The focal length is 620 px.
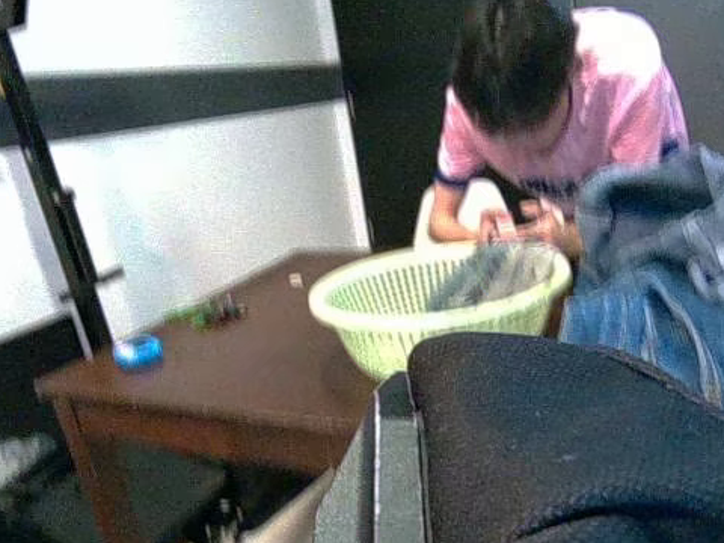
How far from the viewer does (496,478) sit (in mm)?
67

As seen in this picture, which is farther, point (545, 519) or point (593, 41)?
point (593, 41)

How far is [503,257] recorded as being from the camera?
30.67 inches

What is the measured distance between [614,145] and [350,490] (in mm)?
999

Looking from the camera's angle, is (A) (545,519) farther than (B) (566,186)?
No

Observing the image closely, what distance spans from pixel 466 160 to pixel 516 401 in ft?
3.684

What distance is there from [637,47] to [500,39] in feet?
0.791

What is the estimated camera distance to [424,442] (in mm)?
82

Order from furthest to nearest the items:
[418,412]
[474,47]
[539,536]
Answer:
1. [474,47]
2. [418,412]
3. [539,536]

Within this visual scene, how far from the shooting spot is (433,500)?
70 millimetres

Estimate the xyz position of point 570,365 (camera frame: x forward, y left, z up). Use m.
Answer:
(0.086, -0.029, -0.013)

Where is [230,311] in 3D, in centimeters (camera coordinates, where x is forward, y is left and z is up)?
(105.9, 22.3, -6.9)

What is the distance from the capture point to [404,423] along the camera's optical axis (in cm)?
8.6

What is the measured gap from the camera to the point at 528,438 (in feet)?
0.232

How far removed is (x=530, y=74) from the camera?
861mm

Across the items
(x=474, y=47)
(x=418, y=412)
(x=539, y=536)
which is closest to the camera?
(x=539, y=536)

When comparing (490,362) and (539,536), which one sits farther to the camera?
(490,362)

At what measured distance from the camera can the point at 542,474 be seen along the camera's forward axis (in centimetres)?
6.6

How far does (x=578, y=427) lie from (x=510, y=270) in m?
0.705

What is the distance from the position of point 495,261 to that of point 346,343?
0.220 m

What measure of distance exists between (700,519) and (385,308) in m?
0.775

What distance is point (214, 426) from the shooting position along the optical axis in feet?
2.481

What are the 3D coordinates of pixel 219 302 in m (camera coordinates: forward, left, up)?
(1.120, 0.255, -0.057)
